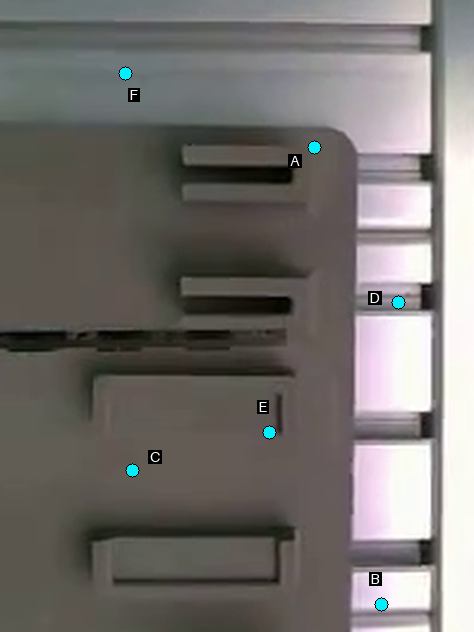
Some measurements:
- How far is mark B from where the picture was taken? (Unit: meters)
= 0.295
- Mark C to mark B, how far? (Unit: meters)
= 0.088
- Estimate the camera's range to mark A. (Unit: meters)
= 0.281
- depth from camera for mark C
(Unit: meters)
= 0.289
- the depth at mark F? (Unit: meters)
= 0.288
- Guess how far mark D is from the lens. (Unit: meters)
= 0.291
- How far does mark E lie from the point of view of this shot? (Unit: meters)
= 0.278
